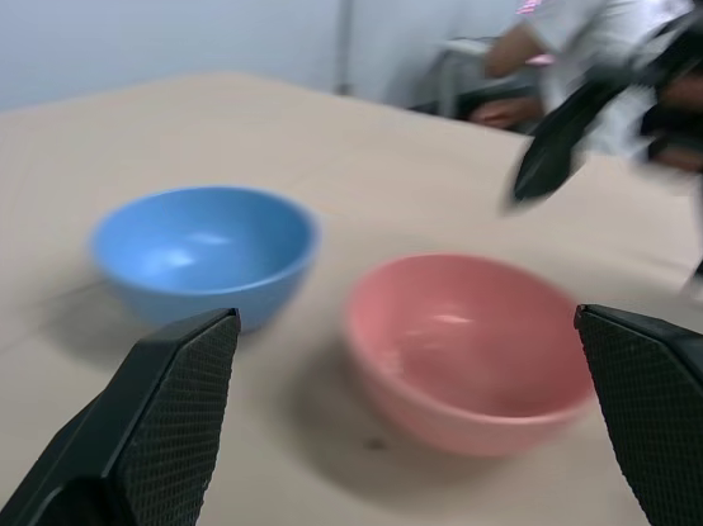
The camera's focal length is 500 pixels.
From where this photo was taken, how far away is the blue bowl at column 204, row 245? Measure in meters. ~0.363 meters
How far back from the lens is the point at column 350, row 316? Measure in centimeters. ~25.1 centimeters
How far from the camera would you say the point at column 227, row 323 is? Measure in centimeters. ~9.6 centimeters
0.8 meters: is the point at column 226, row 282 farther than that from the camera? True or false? False
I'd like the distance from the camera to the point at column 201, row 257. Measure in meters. ~0.359 meters
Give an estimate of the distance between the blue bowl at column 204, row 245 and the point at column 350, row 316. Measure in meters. ~0.159 meters
